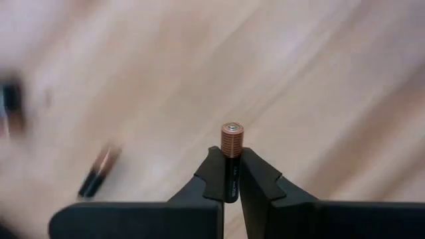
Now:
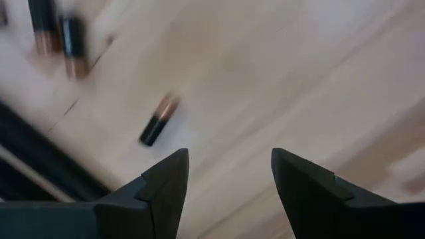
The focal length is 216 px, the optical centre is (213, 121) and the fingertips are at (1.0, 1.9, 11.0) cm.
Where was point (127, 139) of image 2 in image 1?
[66, 192]
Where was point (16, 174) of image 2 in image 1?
out of view
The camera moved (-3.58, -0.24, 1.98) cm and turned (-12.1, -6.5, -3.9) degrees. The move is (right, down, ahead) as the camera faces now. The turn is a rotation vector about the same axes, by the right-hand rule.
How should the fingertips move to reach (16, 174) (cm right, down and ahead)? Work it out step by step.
Same point in image 1: out of view, so can't triangulate
Estimated depth ≈ 20.7 cm
Right of the camera ≈ -19.2 cm
Down from the camera ≈ 5.1 cm
Offset = (right, down, depth) − fingertips = (-19.2, 5.1, 20.7) − (1.0, 1.9, 11.0) = (-20.2, 3.2, 9.7) cm
Would closing now pinch that exact spot? no
